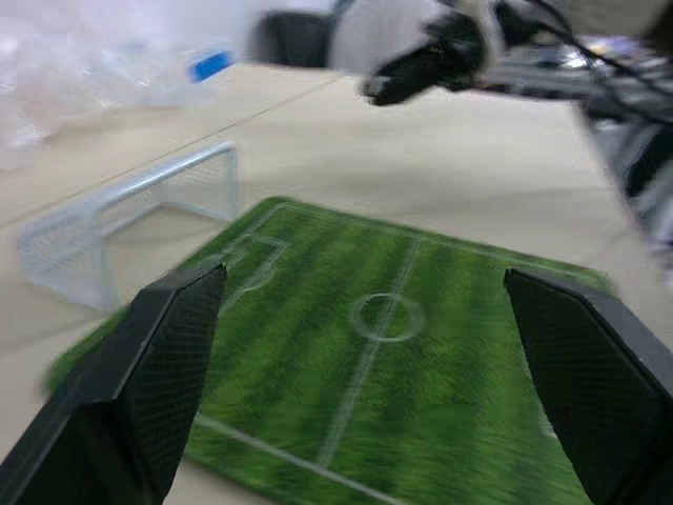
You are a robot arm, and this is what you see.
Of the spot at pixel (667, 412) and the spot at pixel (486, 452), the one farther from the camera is the spot at pixel (486, 452).
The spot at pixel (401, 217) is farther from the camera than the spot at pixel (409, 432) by 152 mm.
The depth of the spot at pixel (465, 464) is 143 mm.
